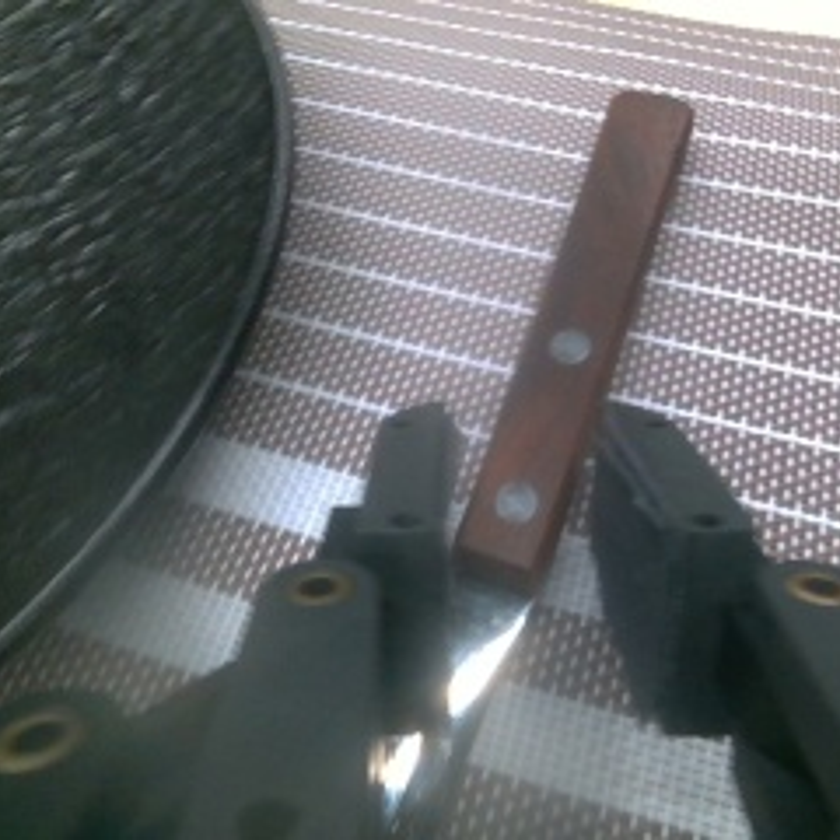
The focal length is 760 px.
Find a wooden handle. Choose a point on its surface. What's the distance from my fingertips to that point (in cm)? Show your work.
Where the fingertips would meet: pixel (514, 463), depth ≈ 11.2 cm
Wooden handle: pixel (575, 334), depth ≈ 9.8 cm
Ahead = object depth - fingertip depth = 9.8 - 11.2 = -1.4 cm
Right of the fingertips ≈ 0.7 cm
Down from the fingertips ≈ -1.7 cm
Distance = √(ahead² + right² + down²) = √((-1.4)² + 0.7² + (-1.7)²) = 2.3 cm
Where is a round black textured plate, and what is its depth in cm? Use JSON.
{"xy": [5, 166], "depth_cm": 13.2}
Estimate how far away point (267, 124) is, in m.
0.117
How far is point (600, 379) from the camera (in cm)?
9.6
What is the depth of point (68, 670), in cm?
10.2
